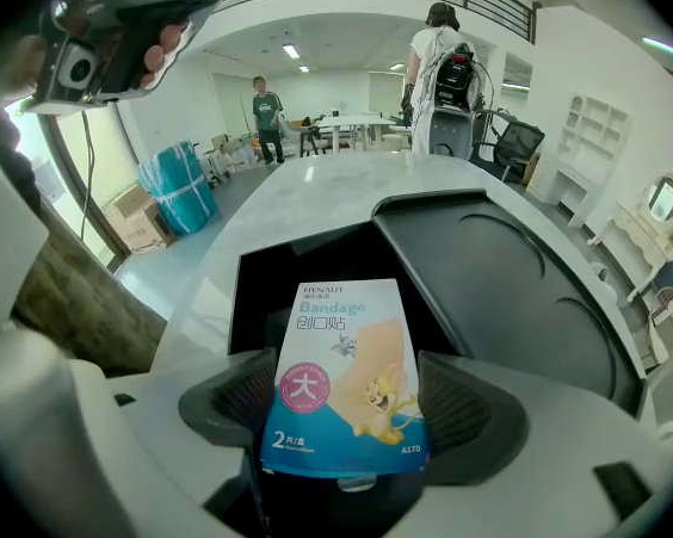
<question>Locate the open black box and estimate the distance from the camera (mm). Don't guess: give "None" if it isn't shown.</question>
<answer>(x=271, y=277), 174 millimetres</answer>
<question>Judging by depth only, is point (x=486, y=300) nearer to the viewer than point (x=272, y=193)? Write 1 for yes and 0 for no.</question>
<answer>1</answer>
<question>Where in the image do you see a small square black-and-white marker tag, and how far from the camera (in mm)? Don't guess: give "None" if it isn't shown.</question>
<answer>None</answer>
